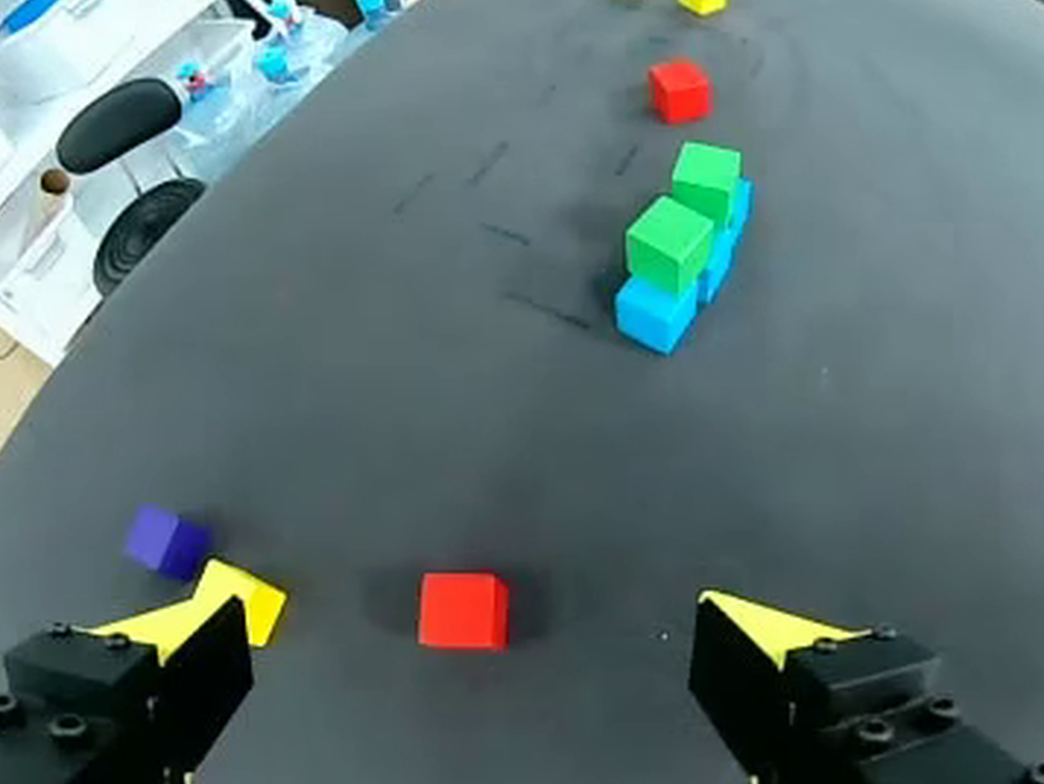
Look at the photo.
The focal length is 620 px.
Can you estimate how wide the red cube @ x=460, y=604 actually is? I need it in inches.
1.3
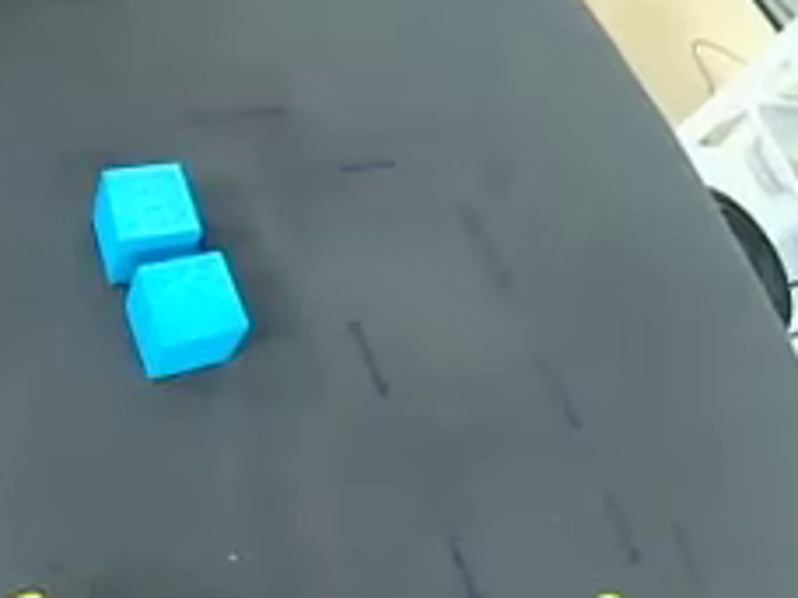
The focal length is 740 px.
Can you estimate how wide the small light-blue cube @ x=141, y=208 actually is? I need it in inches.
1.3
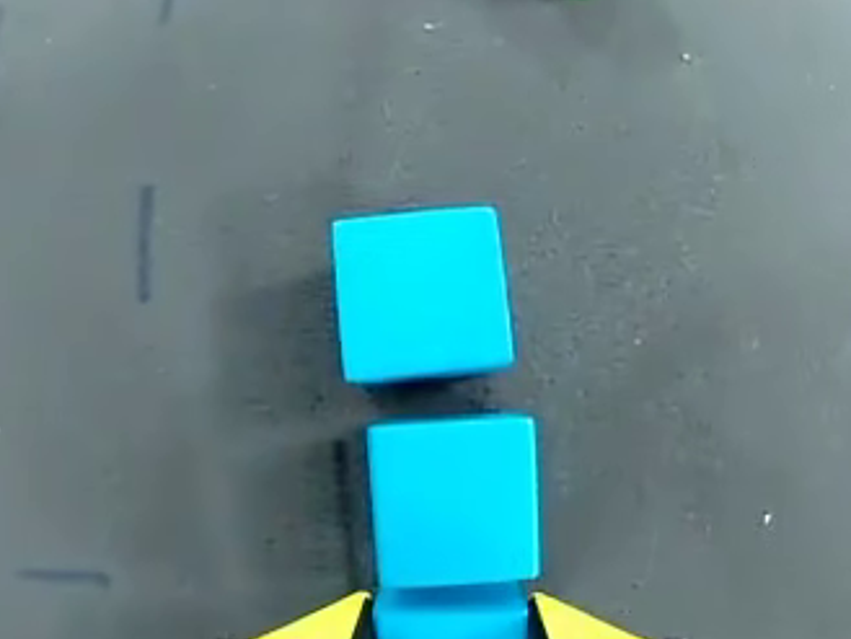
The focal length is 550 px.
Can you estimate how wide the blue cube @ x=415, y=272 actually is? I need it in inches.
1.2
